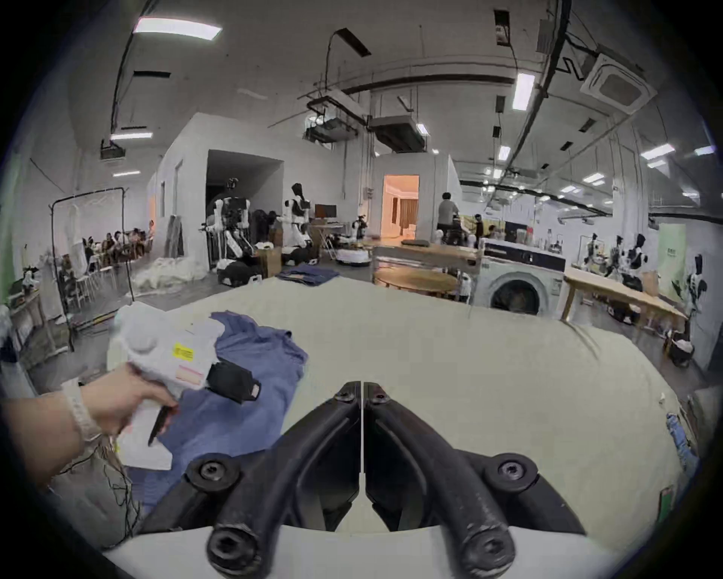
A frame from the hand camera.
Tell me whether the surface at (498, 296) is closer to the camera than the surface at (467, 438). Yes or no?
=> No
Range to the surface at (316, 149)?
=> About 5.00 metres
How much distance lies between the surface at (518, 409) and the surface at (269, 145), point to point?
=> About 5.46 metres
